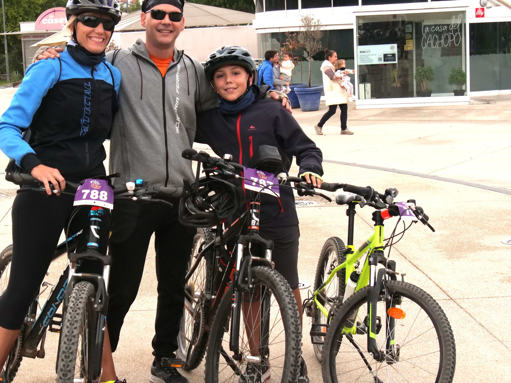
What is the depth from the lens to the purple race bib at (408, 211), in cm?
303.3
